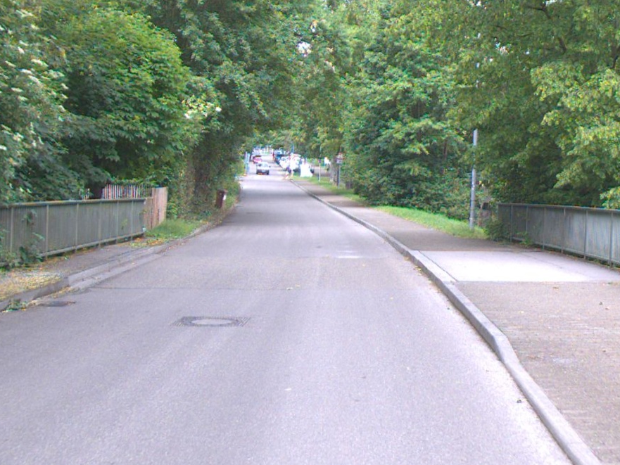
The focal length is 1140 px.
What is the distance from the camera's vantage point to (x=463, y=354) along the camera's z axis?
10314 mm

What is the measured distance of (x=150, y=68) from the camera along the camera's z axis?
1136 inches

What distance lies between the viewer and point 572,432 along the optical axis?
6903mm

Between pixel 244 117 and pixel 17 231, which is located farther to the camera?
pixel 244 117

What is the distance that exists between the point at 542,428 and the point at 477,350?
317 cm

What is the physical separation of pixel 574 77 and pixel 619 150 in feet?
6.54

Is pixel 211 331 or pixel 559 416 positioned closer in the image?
pixel 559 416

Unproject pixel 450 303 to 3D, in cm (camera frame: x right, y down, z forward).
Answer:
(182, 88, 1473)

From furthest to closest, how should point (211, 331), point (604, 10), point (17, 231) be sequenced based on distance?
point (604, 10)
point (17, 231)
point (211, 331)

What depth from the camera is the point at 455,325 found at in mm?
12394

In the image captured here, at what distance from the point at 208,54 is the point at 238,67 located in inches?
46.9

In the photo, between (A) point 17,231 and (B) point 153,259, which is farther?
(B) point 153,259

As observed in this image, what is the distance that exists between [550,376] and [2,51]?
816cm

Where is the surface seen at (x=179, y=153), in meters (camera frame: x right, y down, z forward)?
(-3.99, -2.32, 35.21)

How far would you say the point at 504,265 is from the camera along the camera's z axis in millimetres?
19777

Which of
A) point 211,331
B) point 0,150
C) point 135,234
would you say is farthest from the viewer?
point 135,234

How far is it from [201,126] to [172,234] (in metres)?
6.40

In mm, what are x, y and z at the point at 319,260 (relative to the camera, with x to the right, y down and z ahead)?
(213, 542, 23353)

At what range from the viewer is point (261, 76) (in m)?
39.8

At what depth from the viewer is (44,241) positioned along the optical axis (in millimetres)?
19369

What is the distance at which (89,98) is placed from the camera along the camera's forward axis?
27.1m

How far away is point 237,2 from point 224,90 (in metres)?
3.37

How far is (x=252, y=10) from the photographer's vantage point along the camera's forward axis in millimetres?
39891
